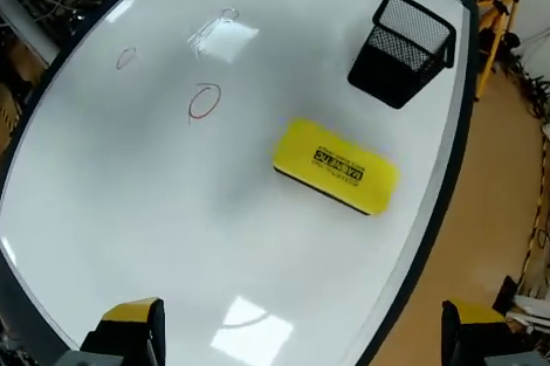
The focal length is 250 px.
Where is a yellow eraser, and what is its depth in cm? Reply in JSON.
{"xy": [332, 165], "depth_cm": 21.0}
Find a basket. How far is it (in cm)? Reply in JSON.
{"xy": [410, 45], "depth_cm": 16.3}
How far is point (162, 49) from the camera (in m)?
0.23
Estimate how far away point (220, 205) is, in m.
0.22
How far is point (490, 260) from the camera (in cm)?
111.5
